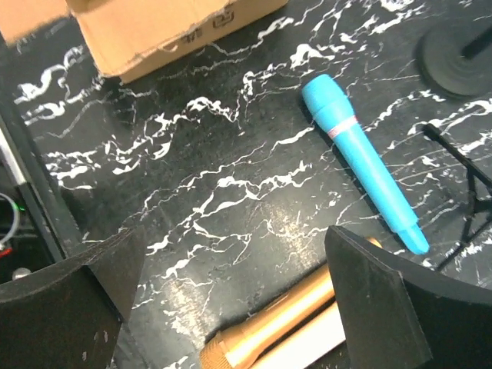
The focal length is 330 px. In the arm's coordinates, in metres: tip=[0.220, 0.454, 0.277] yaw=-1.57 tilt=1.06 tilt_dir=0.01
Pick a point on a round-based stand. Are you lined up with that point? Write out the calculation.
Round-based stand: at (460, 62)
Where the gripper would land, going straight down: (235, 242)
Offset right in the picture ≈ 0.283 m
Offset up in the picture ≈ 0.218 m
Picture right, in the arm's axes = (cos(yaw), sin(yaw)) = (cos(-1.57), sin(-1.57)) = (0.001, -1.000)
Picture up, in the arm's axes = (-sin(yaw), cos(yaw)) = (1.000, 0.001)
Move = offset right * picture right + offset up * picture up = 0.283 * (0.001, -1.000) + 0.218 * (1.000, 0.001) = (0.218, -0.283) m
Target = tip + move = (0.220, 0.454) + (0.218, -0.283) = (0.438, 0.171) m
Length of the move = sqrt(0.218^2 + (-0.283)^2) = 0.357 m
Lined up (within 0.02 m)? 0.357 >= 0.02, so no
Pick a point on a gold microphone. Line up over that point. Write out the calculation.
Gold microphone: at (274, 326)
Where the gripper would land, going straight down: (235, 242)
Offset right in the picture ≈ 0.043 m
Offset up in the picture ≈ -0.090 m
Picture right, in the arm's axes = (cos(yaw), sin(yaw)) = (cos(-1.57), sin(-1.57)) = (0.001, -1.000)
Picture up, in the arm's axes = (-sin(yaw), cos(yaw)) = (1.000, 0.001)
Move = offset right * picture right + offset up * picture up = 0.043 * (0.001, -1.000) + (-0.090) * (1.000, 0.001) = (-0.090, -0.043) m
Target = tip + move = (0.220, 0.454) + (-0.090, -0.043) = (0.130, 0.411) m
Length of the move = sqrt((-0.090)^2 + (-0.043)^2) = 0.100 m
Lined up before the move (within 0.02 m)? 0.100 >= 0.02, so no
